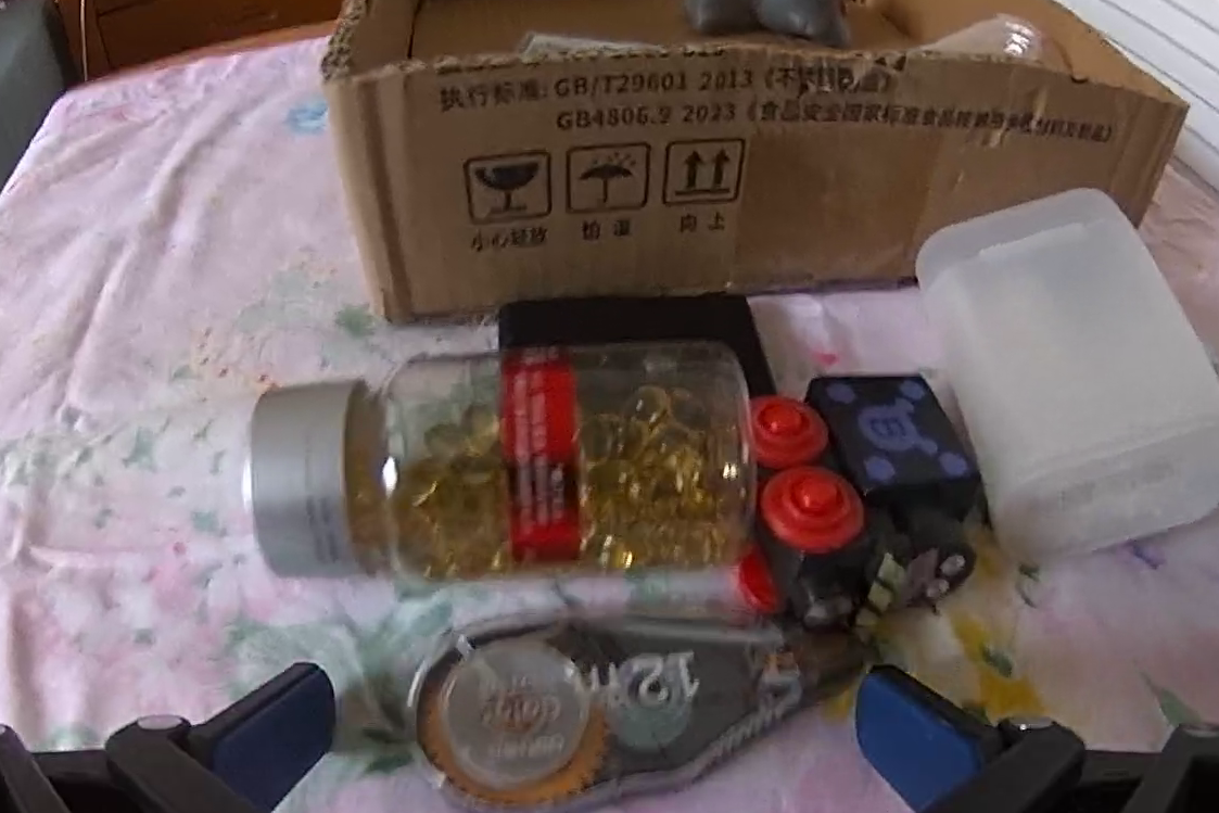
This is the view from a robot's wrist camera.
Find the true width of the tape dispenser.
0.034 m.
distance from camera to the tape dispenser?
0.143 m.
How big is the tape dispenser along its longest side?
0.073 m.
